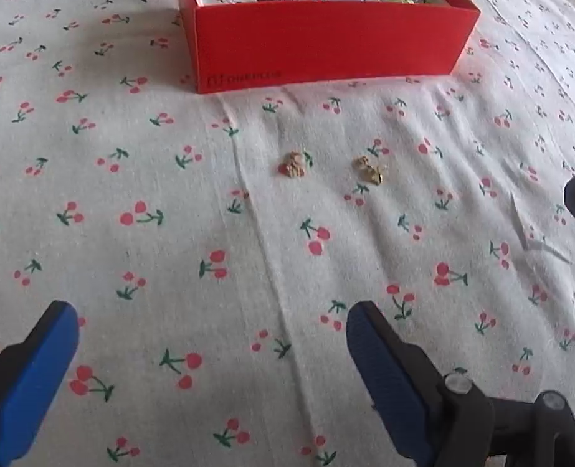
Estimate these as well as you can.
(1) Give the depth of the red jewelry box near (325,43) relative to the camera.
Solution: roughly 18.8 centimetres
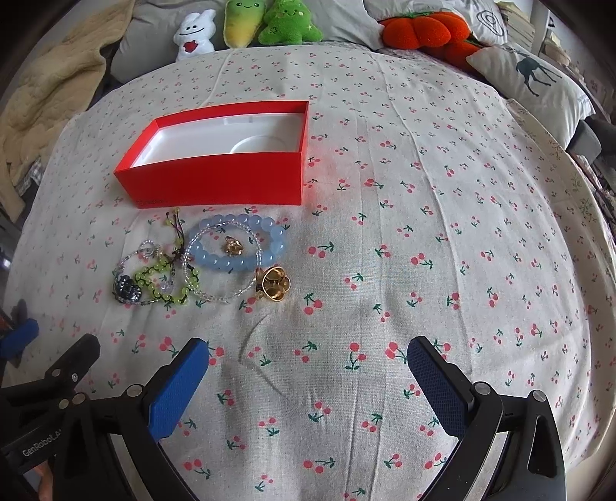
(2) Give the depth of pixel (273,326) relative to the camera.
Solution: roughly 15.1 centimetres
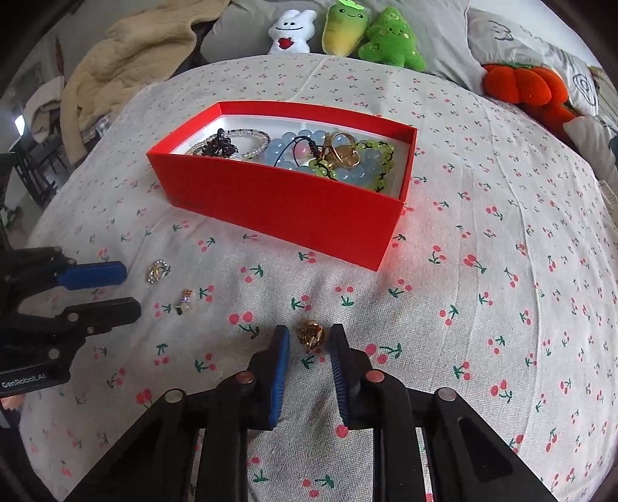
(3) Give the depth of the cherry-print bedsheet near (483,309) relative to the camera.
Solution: roughly 11.7 centimetres
